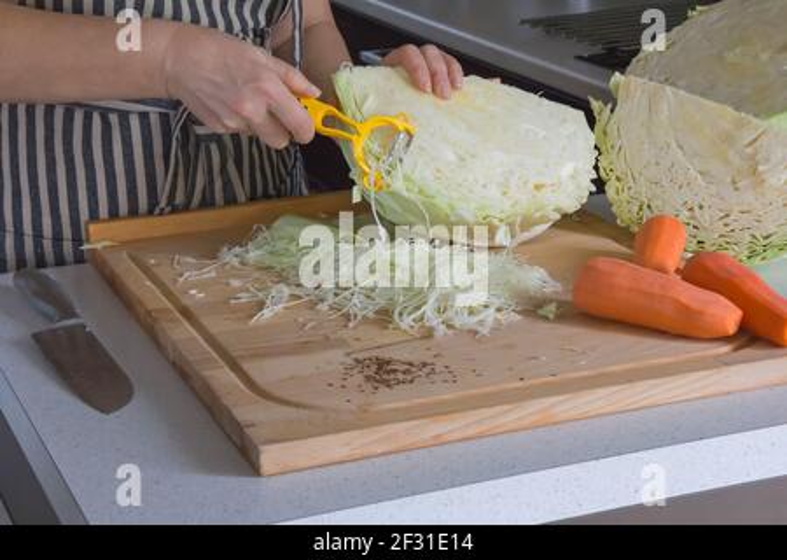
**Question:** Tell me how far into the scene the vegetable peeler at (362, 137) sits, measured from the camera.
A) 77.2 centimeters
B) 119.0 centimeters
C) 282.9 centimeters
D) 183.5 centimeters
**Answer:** D) 183.5 centimeters

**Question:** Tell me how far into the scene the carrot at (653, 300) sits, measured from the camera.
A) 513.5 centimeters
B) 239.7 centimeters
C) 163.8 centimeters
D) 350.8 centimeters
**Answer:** C) 163.8 centimeters

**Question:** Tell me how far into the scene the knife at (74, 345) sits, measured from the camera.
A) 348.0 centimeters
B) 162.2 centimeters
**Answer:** B) 162.2 centimeters

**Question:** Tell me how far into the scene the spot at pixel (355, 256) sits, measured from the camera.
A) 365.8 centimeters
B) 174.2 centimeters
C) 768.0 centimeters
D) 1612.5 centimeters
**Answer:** B) 174.2 centimeters

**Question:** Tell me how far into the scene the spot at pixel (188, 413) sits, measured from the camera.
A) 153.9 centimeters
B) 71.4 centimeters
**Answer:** A) 153.9 centimeters

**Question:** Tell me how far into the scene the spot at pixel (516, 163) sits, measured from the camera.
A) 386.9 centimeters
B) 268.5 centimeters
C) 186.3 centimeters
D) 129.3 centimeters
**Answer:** C) 186.3 centimeters

